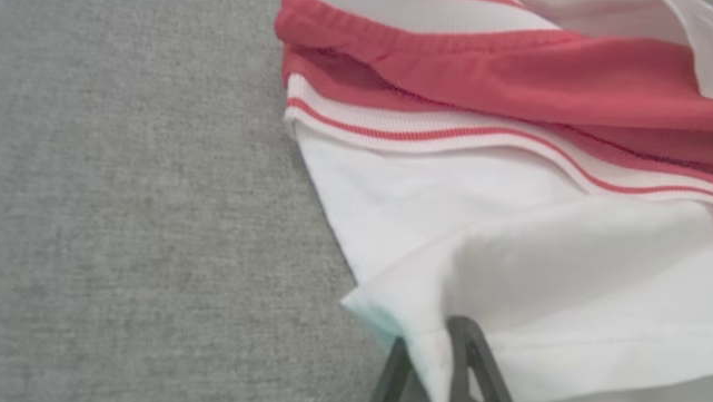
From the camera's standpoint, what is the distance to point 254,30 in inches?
7.23

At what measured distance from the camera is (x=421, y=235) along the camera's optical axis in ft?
0.416

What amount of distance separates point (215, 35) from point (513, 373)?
131 mm

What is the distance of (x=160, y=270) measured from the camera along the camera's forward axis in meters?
0.111

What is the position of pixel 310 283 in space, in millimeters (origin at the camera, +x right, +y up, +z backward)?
(-9, -17, -116)

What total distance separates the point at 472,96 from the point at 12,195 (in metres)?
0.108

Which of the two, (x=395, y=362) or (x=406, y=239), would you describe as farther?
(x=406, y=239)

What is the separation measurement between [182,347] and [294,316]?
0.069 feet

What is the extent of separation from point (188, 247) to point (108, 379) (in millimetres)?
31

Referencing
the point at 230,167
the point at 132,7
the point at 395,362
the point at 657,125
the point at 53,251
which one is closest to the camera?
the point at 395,362

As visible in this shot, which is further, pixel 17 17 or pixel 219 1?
pixel 219 1

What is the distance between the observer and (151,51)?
16.3 cm

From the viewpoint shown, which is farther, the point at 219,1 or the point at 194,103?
the point at 219,1

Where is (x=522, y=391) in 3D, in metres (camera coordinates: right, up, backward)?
(0.033, -0.038, -0.101)

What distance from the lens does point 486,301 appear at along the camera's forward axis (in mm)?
111

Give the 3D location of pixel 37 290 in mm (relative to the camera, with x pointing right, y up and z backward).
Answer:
(-56, -16, -103)

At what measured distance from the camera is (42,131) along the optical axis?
13.1cm

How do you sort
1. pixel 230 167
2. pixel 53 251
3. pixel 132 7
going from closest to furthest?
pixel 53 251 → pixel 230 167 → pixel 132 7

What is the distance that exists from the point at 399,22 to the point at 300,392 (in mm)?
98

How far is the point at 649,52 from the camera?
0.160 meters

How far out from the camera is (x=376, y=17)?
0.149m

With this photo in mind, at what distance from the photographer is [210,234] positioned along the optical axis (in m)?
0.120

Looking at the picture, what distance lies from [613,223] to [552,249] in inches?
0.77
